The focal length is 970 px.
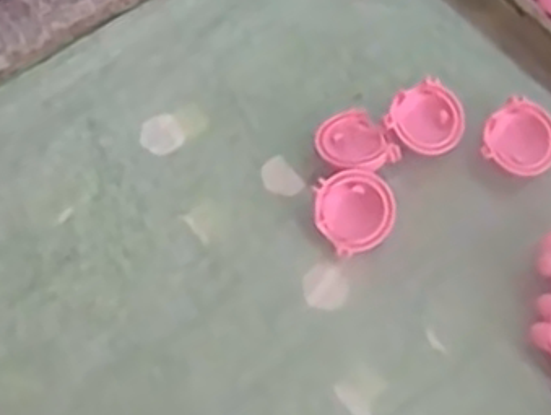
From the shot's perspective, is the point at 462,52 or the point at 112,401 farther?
the point at 462,52

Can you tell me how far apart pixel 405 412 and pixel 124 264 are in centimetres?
11.6

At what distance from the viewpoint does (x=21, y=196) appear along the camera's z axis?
377 mm

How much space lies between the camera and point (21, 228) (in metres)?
0.371

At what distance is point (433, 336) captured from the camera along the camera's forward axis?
353 millimetres

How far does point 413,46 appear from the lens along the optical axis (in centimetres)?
39.4

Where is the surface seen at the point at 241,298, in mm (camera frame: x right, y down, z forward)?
(-12, 33, 360)

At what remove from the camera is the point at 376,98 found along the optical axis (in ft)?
1.272

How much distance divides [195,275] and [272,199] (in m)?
0.041

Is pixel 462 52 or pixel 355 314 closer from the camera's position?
pixel 355 314

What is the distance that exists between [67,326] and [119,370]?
0.025m

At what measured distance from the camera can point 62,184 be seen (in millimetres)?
378

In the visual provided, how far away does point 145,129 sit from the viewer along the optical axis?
38.3 centimetres

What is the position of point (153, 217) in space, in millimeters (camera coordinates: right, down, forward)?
(-46, 4, 372)

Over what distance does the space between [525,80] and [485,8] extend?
3.8 cm

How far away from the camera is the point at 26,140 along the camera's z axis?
383 mm

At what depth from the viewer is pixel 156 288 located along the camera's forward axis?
1.187 ft

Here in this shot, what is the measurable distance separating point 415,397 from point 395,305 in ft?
0.113

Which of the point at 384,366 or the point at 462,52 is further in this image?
the point at 462,52

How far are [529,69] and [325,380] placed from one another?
0.153 metres

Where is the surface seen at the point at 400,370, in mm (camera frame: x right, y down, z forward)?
(45, 58, 349)
